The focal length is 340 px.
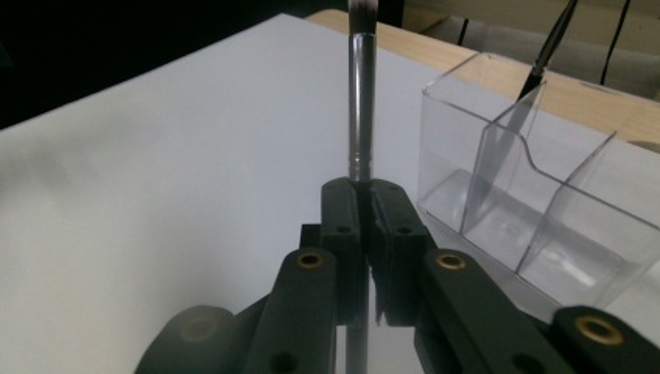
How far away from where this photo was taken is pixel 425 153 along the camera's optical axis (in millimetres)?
218

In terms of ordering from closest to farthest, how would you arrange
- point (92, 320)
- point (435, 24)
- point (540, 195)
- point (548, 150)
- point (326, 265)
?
point (326, 265) → point (540, 195) → point (548, 150) → point (92, 320) → point (435, 24)

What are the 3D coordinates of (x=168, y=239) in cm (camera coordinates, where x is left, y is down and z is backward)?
(13.1, 4.3, -27.5)

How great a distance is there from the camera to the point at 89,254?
10.82 inches

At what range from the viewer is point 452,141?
193mm

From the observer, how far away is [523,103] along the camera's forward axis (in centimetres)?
18.2

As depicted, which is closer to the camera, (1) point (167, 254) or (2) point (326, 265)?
(2) point (326, 265)

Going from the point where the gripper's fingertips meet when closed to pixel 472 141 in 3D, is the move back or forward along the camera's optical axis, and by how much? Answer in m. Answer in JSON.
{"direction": "forward", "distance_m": 0.068}

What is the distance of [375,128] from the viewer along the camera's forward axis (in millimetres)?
335

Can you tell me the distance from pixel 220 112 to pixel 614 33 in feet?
4.47

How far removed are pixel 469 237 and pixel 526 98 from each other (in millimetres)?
97

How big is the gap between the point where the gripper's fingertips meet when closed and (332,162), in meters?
0.20

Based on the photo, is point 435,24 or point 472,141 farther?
point 435,24

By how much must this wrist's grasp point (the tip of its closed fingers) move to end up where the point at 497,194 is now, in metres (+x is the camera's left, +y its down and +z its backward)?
(-0.084, -0.002, -0.075)

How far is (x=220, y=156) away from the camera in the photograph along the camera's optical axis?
33.9 centimetres

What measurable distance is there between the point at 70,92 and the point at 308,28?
64.6 cm

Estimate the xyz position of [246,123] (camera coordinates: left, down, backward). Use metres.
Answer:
(0.091, -0.069, -0.372)

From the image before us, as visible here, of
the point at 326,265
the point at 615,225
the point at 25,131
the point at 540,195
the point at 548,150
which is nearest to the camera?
the point at 326,265

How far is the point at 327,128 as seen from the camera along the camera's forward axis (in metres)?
0.35

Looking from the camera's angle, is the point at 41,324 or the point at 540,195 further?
the point at 41,324

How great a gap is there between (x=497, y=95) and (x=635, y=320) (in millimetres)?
149

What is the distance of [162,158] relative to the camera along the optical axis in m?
0.35

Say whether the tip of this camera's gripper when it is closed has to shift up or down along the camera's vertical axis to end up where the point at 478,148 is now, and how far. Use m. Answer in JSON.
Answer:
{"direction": "up", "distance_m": 0.026}

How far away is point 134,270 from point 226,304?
87mm

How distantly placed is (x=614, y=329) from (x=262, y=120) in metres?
0.35

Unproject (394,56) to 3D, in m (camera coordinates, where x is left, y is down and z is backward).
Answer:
(-0.083, -0.164, -0.429)

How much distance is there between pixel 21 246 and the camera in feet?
0.96
